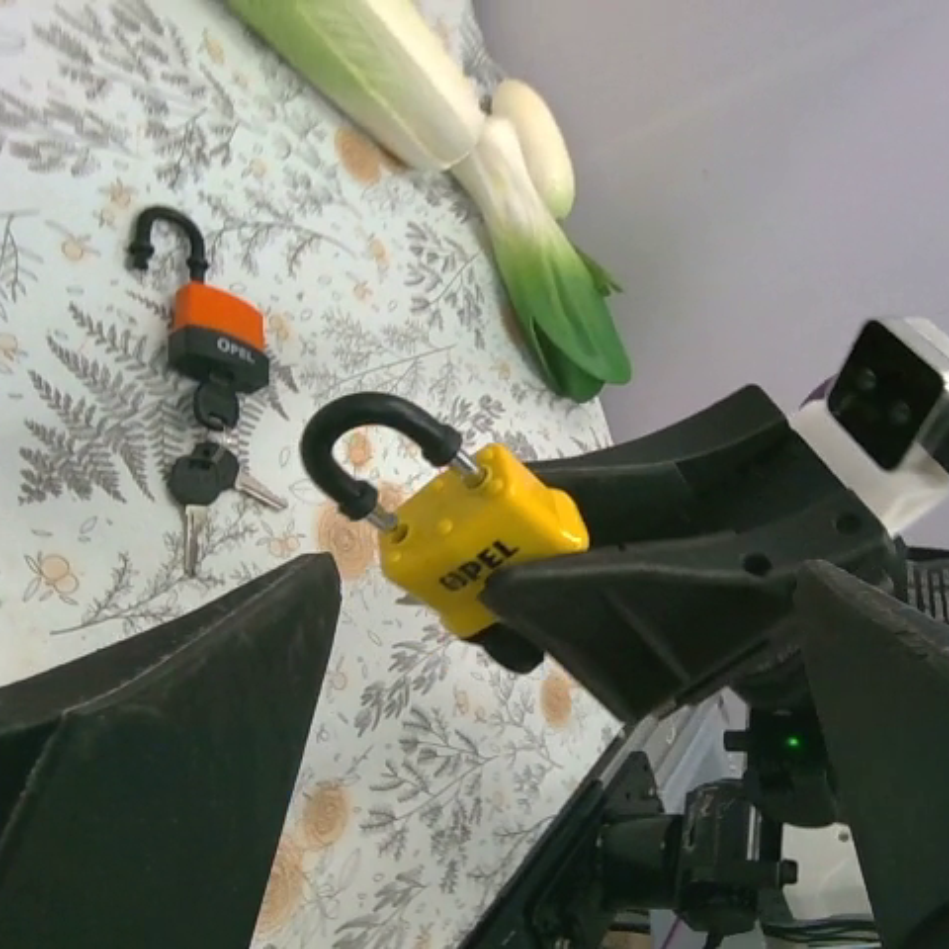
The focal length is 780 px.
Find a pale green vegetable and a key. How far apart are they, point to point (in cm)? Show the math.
Pale green vegetable: pixel (544, 153), depth: about 66.2 cm
Key: pixel (194, 483), depth: about 34.8 cm
Difference in the image plane: about 31.8 cm
Depth difference = 66.2 - 34.8 = 31.4 cm
Total distance = sqrt(difference in the image plane^2 + depth difference^2) = sqrt(31.8^2 + 31.4^2) = 44.7 cm
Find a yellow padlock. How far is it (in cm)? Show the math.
Position in the image: (461, 532)
Opposite edges: (409, 592), (544, 486)
Size in pixels = sqrt((544 - 409)^2 + (592 - 486)^2) = 172 px
Actual size: about 4.5 cm
Depth = focal length * actual size / size in pixels = 780 * 4.5 / 172 = 20.4 cm
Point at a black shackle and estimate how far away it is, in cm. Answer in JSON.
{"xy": [382, 410], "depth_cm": 17.7}
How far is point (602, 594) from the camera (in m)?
0.211
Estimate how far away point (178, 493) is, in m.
0.343
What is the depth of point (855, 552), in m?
0.226
